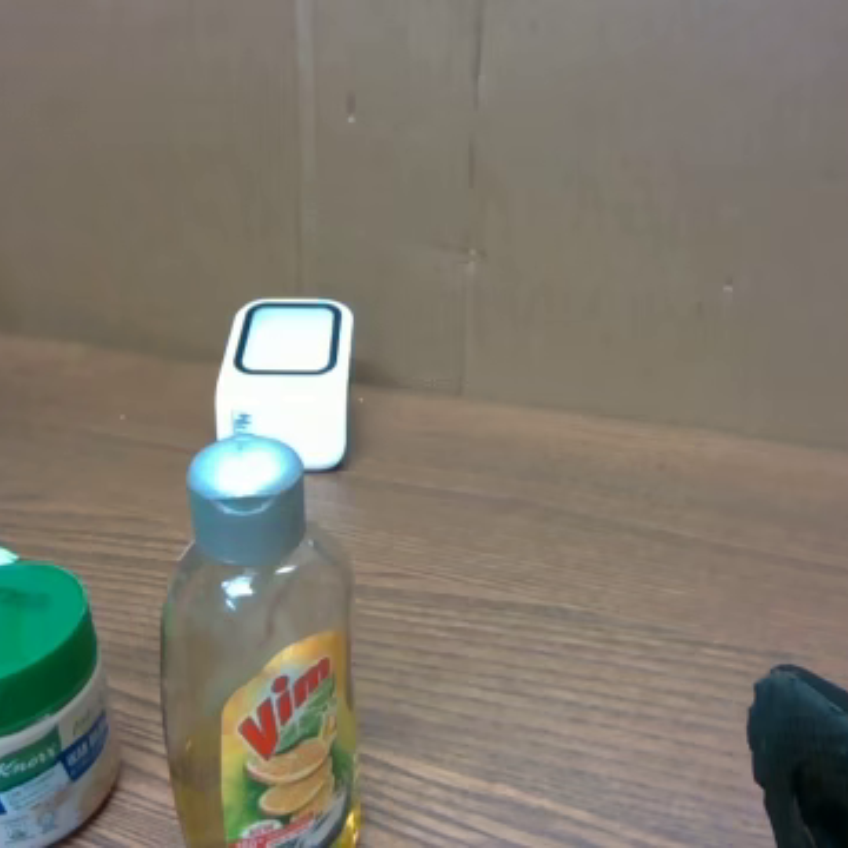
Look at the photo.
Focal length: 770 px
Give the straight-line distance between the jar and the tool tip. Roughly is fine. 22 centimetres from the fingertips.
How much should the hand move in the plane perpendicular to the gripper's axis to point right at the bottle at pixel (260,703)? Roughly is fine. It needs 4 centimetres to the left and 9 centimetres down.
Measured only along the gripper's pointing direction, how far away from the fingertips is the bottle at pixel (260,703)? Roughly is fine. The bottle at pixel (260,703) is 9 centimetres ahead.
